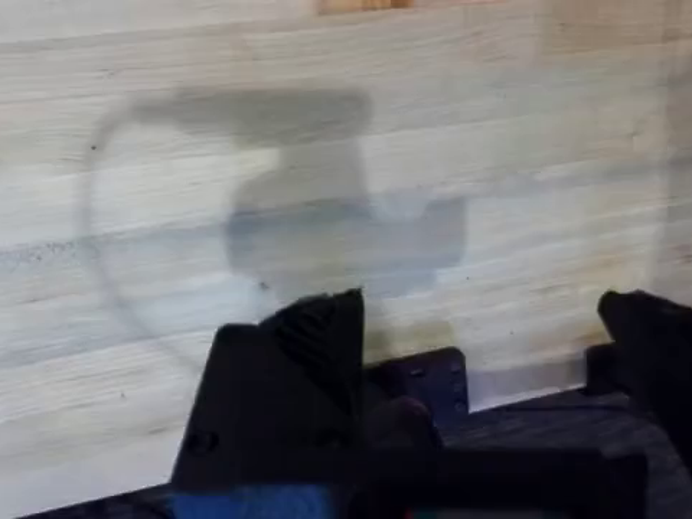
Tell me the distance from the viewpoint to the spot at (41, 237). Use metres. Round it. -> 0.40 m
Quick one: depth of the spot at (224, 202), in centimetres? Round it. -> 42 cm
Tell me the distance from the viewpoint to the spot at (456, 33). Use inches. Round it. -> 16 in
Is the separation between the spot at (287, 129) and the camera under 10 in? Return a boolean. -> false
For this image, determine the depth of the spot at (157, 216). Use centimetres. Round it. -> 41 cm
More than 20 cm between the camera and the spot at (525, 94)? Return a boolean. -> true
